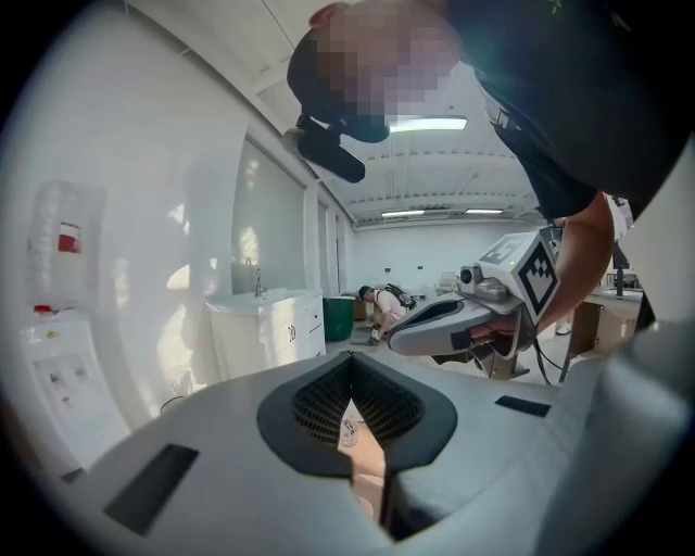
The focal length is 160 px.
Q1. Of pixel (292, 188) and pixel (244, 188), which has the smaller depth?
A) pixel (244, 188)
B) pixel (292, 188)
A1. A

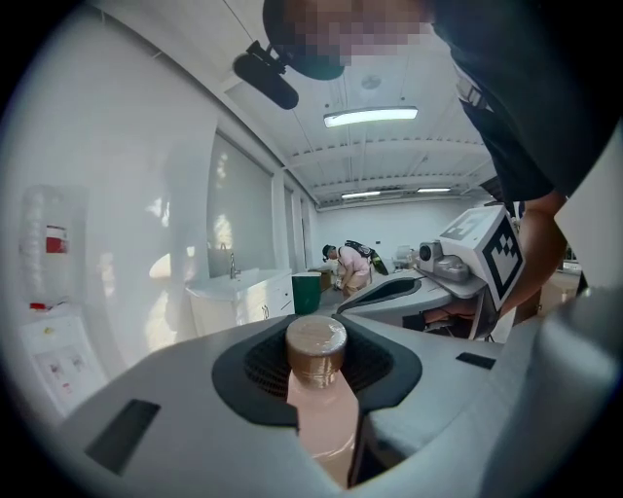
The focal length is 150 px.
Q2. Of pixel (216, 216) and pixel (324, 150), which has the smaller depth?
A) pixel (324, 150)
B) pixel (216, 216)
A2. B

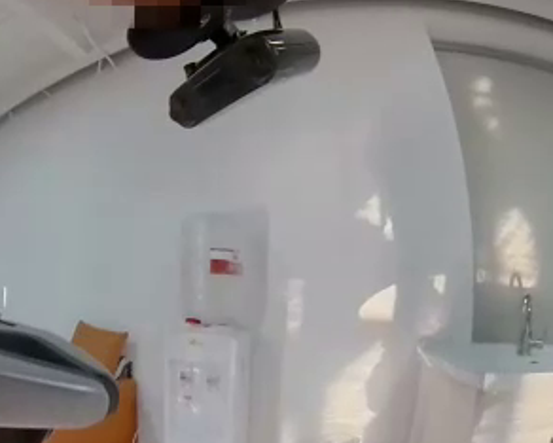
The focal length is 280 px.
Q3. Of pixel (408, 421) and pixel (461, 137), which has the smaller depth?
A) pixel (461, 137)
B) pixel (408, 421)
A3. B

